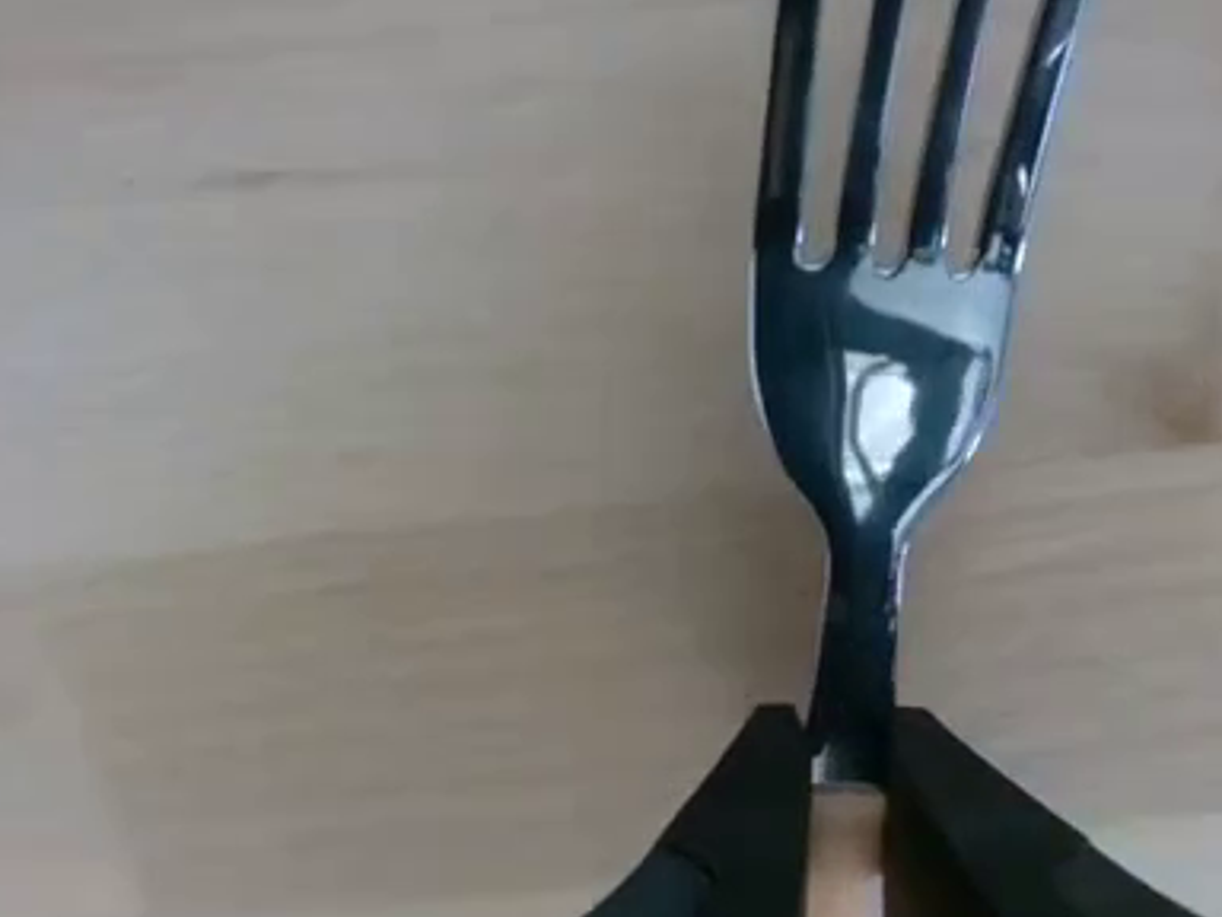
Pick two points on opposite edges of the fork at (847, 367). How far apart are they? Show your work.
True size ≈ 2.2 cm
Edge pixels: (752, 348), (993, 396)
Size in the image = √((993 − 752)² + (396 − 348)²) = 246 px
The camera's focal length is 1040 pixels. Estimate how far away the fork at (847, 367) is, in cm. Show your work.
Distance from the camera = focal length × true size / size in the image = 1040 × 2.2 / 246 = 9.3 cm
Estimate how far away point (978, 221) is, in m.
0.092
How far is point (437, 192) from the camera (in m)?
0.099
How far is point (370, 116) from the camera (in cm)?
9.7
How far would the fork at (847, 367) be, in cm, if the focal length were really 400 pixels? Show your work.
Distance from the camera = focal length × true size / size in the image = 400 × 2.2 / 246 = 3.6 cm
